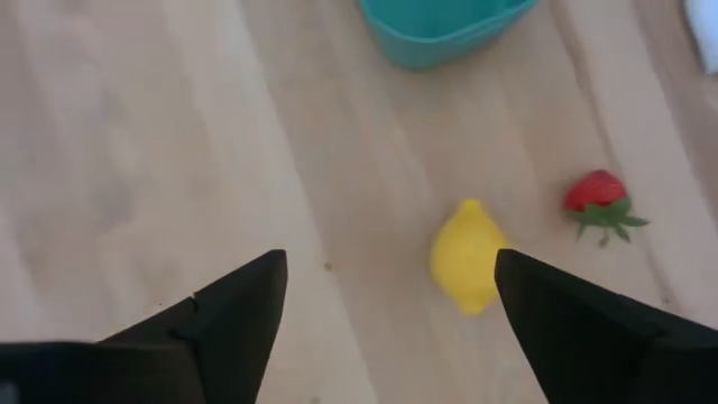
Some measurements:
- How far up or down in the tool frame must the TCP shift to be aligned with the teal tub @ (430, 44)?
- 68 mm up
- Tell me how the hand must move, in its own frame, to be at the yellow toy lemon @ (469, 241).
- 48 mm right, 30 mm down, 81 mm forward
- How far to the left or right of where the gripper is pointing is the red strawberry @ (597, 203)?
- 120 mm right
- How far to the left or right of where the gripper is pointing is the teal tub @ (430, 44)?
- 22 mm right
